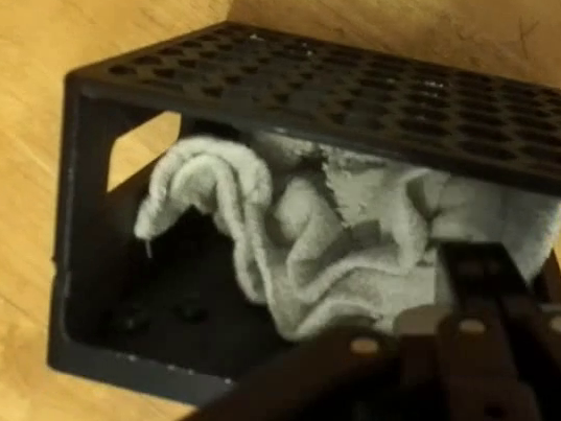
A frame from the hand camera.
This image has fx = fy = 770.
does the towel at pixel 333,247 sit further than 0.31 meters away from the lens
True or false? false
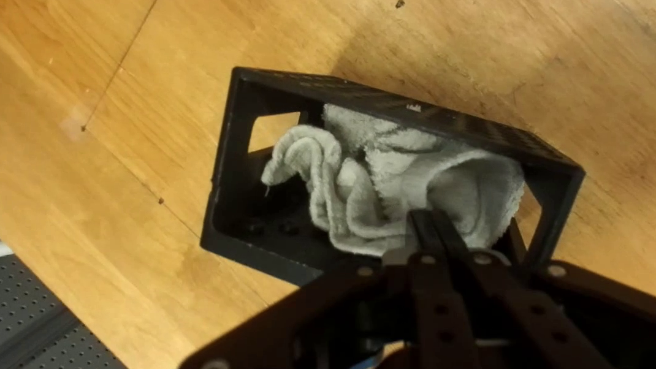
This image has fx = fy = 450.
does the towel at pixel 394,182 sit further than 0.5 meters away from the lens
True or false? false
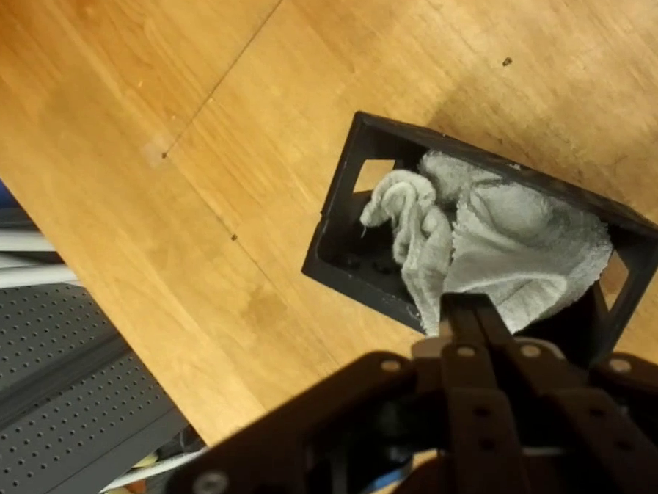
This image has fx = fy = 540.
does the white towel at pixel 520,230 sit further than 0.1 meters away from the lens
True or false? true
